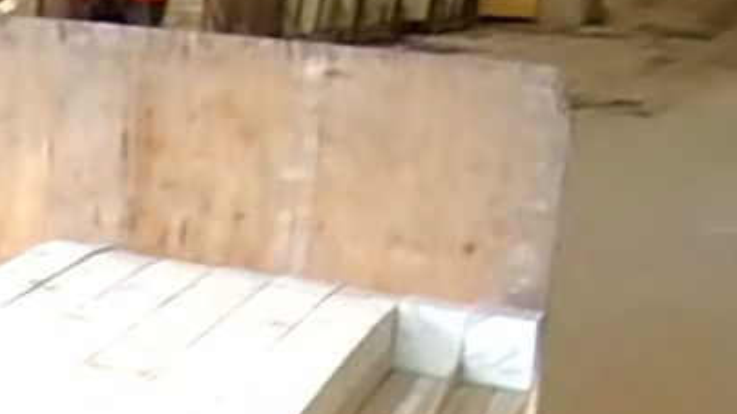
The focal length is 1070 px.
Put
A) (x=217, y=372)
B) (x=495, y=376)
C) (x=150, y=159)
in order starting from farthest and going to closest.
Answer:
(x=150, y=159), (x=495, y=376), (x=217, y=372)

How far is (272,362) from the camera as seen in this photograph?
4.606ft

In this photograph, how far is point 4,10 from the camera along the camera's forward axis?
6.059 feet

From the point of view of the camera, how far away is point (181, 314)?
158.1cm

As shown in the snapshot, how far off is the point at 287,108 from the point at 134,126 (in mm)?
290

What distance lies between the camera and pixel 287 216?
1743mm

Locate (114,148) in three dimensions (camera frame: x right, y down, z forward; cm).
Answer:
(-44.1, -10.1, 182.7)

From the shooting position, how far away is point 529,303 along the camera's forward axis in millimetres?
1650

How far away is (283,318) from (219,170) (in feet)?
1.093

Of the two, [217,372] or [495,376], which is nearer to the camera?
[217,372]

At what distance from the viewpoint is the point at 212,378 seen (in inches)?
53.25

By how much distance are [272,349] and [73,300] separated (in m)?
0.348

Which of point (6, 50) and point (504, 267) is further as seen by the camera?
point (6, 50)

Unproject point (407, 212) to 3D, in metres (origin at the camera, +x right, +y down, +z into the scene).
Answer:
(0.062, 0.009, 1.695)

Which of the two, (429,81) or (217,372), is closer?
(217,372)

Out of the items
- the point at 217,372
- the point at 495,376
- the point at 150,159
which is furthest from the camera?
the point at 150,159

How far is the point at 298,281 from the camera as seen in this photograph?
67.33 inches

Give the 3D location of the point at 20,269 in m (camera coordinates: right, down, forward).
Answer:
(-0.555, 0.099, 1.680)

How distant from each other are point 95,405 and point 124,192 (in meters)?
0.620

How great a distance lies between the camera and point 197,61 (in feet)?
5.711

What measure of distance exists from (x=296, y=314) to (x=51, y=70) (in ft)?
2.162

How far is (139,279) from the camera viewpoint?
5.535 feet

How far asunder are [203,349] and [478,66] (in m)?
0.604
